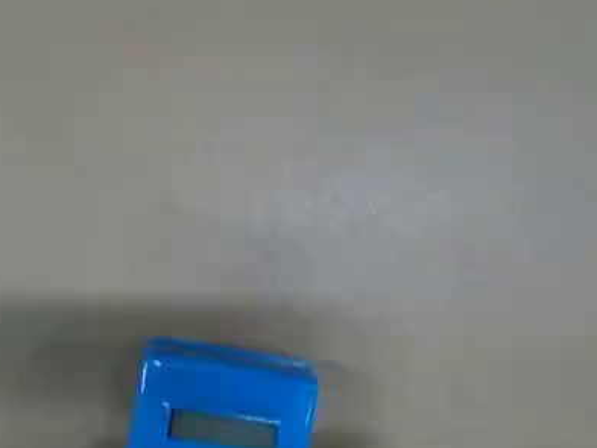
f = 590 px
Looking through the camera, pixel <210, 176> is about 199mm away.
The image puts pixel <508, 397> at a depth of 199mm.
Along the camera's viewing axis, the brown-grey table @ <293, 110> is 202mm out.
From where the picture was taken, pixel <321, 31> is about 205mm away.
